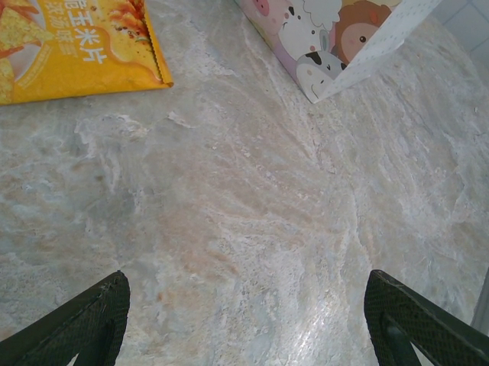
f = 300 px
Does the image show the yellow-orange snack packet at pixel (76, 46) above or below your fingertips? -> above
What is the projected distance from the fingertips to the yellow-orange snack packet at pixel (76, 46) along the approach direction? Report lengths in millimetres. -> approximately 176 mm
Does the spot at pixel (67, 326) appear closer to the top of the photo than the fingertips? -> no
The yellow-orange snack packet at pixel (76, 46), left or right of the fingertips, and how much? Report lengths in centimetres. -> left 12.8 cm
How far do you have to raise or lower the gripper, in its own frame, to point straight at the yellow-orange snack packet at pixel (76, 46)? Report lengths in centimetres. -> up 6.3 cm
